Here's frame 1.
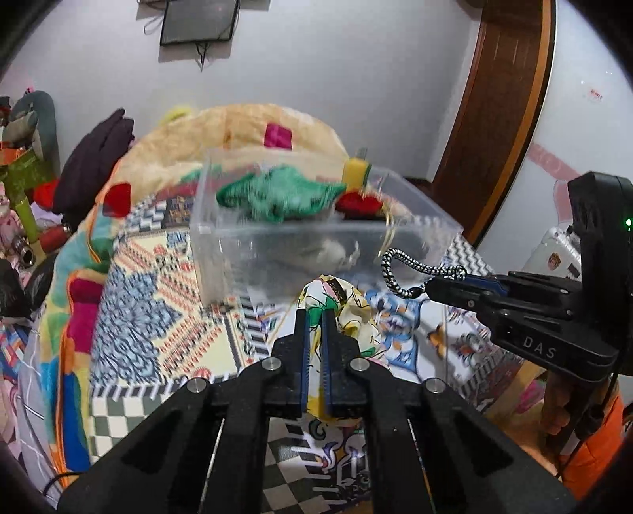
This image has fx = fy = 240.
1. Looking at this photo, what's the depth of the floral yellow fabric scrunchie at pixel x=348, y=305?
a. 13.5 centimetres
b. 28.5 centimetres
a.
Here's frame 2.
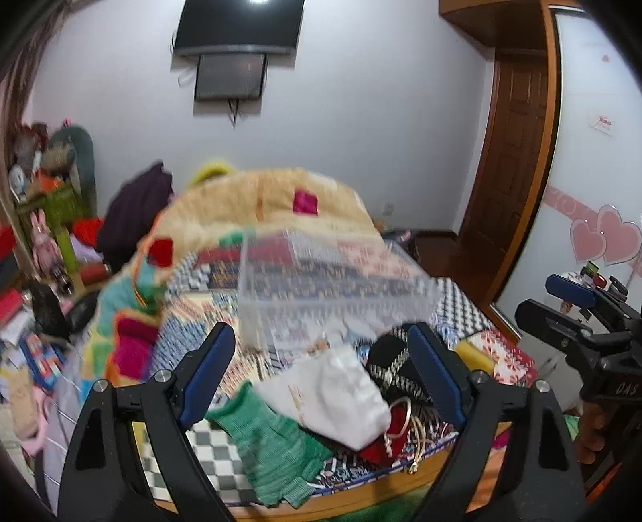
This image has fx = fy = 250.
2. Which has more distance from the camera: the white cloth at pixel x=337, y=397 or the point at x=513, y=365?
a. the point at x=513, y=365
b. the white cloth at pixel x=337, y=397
a.
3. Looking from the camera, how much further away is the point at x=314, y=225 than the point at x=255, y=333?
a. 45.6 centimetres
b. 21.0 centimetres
a.
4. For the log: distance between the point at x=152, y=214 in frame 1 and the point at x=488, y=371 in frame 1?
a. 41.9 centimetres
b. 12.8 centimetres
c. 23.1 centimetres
a.
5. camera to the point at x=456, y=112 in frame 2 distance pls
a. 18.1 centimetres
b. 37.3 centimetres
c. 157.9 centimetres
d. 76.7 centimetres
c.
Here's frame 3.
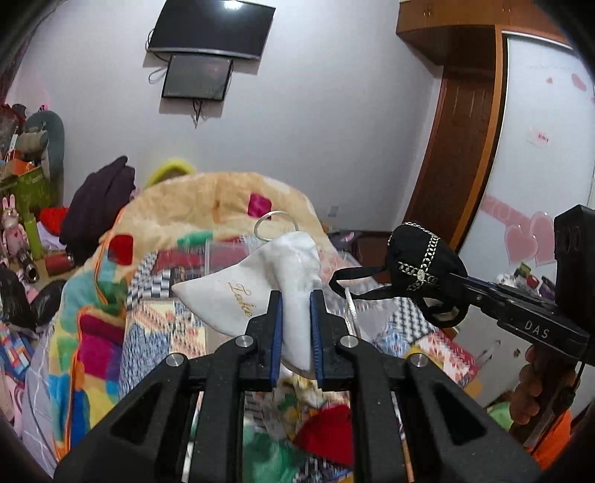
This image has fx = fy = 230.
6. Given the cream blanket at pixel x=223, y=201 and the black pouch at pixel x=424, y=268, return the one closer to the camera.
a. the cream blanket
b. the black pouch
b.
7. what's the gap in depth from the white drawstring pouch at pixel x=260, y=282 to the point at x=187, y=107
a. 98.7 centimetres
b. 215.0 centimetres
a.
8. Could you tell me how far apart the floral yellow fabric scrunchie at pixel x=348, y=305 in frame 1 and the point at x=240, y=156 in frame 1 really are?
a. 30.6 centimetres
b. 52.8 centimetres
b.
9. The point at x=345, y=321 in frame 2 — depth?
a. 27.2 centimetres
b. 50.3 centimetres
a.
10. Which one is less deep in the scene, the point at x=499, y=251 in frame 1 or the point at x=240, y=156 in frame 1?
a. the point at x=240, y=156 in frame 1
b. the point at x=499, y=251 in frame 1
a.
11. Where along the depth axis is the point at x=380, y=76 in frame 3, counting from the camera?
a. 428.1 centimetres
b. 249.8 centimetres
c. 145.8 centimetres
c.
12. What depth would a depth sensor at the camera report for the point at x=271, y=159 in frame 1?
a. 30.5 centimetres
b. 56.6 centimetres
b.
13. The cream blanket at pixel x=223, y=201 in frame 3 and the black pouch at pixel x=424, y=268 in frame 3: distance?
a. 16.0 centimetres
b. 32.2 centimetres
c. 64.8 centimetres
c.
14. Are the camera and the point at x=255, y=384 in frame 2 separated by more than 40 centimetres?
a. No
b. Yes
a.
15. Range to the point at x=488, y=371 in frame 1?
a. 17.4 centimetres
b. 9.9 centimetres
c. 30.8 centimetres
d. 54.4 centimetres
a.
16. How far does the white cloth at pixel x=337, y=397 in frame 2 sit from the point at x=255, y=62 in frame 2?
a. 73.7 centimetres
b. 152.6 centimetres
b.
